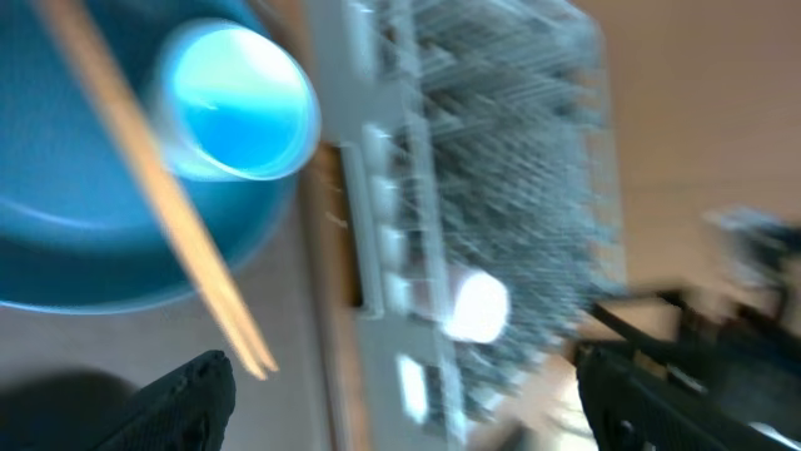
How far from the tips of my gripper is the blue plate at x=88, y=261 (centimeters)? Just the number.
20.5
Left/right offset of the blue cup at x=232, y=108 with respect to the end effector (centimeters)?
10.7 to the left
in my own camera frame should I move up or down so I'm pointing straight at the blue cup at x=232, y=108
up
In the direction the gripper is pointing, how far off is the blue cup at x=232, y=108 (centimeters)? Just the number.
18.9
